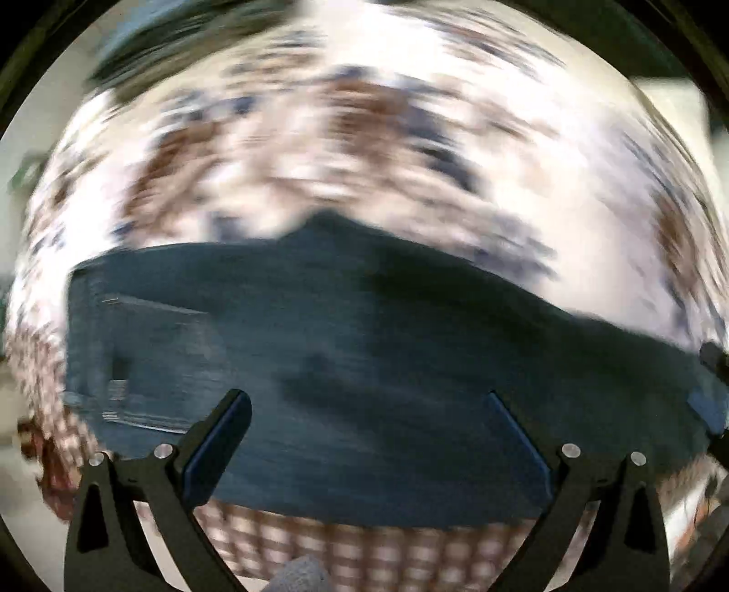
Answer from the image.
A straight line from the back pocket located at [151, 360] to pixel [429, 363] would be 0.236 metres long.
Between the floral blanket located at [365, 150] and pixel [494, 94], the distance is 0.132 metres.
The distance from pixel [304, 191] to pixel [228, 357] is 0.135 metres.
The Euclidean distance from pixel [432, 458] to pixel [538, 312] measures 0.137 metres.
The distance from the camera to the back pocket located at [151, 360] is 0.188 metres.
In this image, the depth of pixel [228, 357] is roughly 0.186 metres.
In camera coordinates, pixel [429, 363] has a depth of 0.186 metres.
